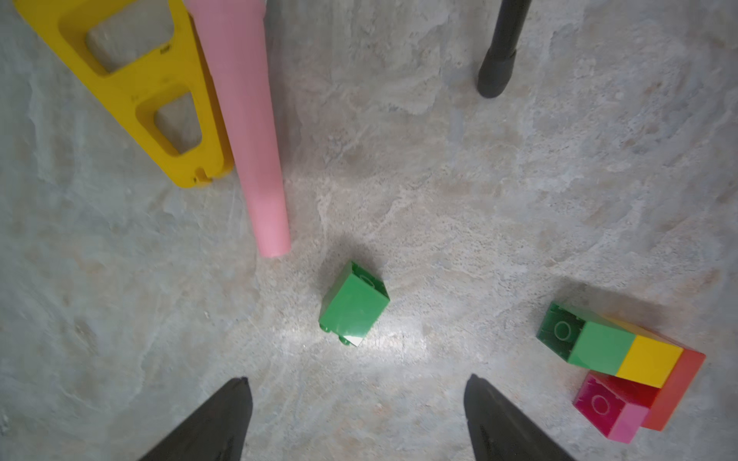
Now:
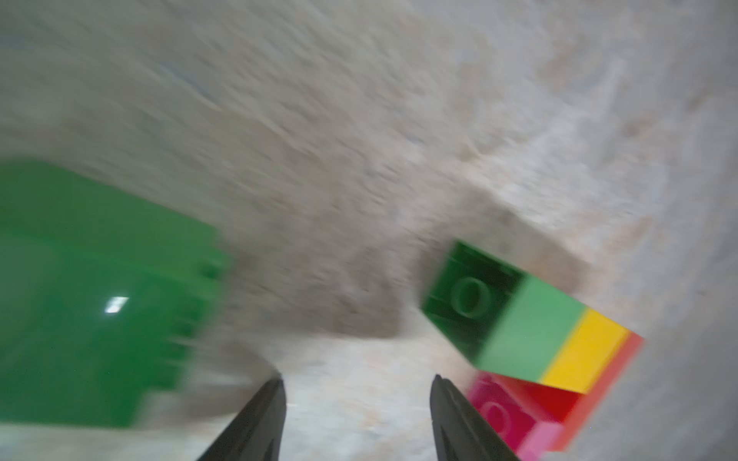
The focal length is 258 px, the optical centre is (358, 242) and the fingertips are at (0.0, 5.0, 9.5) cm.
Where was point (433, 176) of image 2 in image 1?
[533, 276]
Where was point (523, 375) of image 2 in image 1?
[605, 371]
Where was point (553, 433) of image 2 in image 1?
[644, 414]
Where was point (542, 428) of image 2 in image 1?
[630, 408]
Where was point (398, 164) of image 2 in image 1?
[515, 274]
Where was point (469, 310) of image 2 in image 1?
[564, 337]
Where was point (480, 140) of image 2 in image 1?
[556, 256]
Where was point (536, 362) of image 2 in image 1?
[608, 363]
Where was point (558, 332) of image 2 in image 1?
[618, 348]
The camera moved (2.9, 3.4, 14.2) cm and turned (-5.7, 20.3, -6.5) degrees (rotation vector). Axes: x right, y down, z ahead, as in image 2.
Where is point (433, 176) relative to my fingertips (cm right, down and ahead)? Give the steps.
Match in image 1: (533, 276)
Lens distortion: small
Without the rotation = (533, 276) rotated by (5.7, -20.3, 6.5) degrees = (418, 259)
Shift in y = 259 - 176 = 83 px
Pixels from centre = 259 - 242 = 17 px
Depth = (focal length * move down - pixels from centre * move ahead) / shift = (258 * 3.4 - 17 * 14.2) / 83 = (877.2 - 241.4) / 83 = 635.8 / 83 = 7.7 cm
Right of the camera ≈ 2.2 cm
Down from the camera ≈ -1.8 cm
From the fingertips = (right, down, depth) - fingertips = (2.2, -1.8, 7.7) - (0.0, 5.0, 9.5) = (2.2, -6.8, -1.8) cm
Between the fingers? no
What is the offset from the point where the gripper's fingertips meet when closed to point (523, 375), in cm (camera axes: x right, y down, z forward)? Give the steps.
Match in image 1: (605, 371)
Lens distortion: small
Without the rotation = (605, 371) rotated by (5.7, -20.3, 6.5) degrees = (454, 334)
Shift in x = 454 - 523 = -69 px
Pixels from centre = 454 - 358 = 96 px
Depth = (focal length * move right - pixels from centre * move ahead) / shift = (258 * 2.9 - 96 * 14.2) / (-69) = (748.2 - 1363.2) / (-69) = -615 / (-69) = 8.9 cm
Right of the camera ≈ 5.7 cm
Down from the camera ≈ 4.3 cm
From the fingertips = (right, down, depth) - fingertips = (5.7, 4.3, 8.9) - (0.0, 5.0, 9.5) = (5.7, -0.7, -0.6) cm
Between the fingers? no
